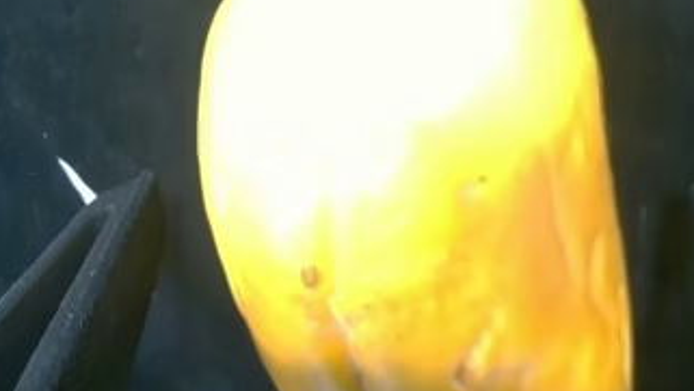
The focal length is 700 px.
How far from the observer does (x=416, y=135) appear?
0.078m

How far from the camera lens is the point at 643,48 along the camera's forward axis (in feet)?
0.379

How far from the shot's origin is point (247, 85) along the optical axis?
3.40 inches

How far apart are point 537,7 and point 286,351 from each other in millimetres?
53

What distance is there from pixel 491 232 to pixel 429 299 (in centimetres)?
1.1

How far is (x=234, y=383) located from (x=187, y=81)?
67 millimetres

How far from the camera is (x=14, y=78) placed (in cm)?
13.3

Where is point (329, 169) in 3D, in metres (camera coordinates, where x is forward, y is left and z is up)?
(0.081, 0.002, 0.003)

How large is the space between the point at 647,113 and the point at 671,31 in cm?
1.4

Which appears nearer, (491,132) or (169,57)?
(491,132)

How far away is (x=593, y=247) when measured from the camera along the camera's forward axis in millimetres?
89

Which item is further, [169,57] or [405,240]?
[169,57]

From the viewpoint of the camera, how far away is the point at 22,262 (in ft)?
0.487

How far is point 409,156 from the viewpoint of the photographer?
7.8 centimetres

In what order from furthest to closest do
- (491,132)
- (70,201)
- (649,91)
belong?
(70,201) > (649,91) > (491,132)

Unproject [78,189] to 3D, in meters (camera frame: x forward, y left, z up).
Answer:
(0.140, 0.053, 0.001)

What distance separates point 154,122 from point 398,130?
2.69 inches

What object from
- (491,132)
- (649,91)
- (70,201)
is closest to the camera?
(491,132)

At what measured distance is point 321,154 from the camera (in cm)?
8.1

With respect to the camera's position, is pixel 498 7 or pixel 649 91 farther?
pixel 649 91

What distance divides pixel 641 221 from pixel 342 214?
71mm

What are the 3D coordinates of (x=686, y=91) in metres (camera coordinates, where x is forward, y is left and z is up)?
(0.117, -0.057, 0.017)

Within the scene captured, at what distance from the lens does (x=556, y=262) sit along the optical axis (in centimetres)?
8.6
